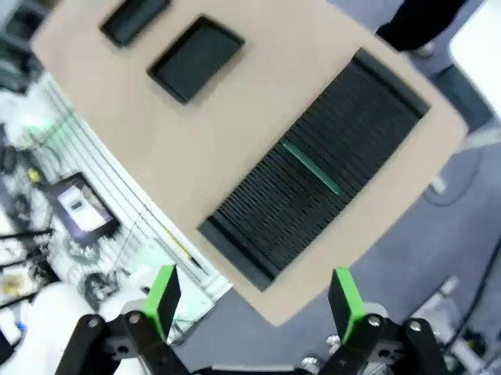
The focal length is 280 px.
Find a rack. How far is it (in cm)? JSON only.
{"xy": [345, 140], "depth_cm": 49.7}
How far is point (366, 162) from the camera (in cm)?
49.1
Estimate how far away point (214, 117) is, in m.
0.56
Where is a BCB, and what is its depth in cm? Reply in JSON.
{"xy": [310, 168], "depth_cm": 51.0}
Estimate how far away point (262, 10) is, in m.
0.53
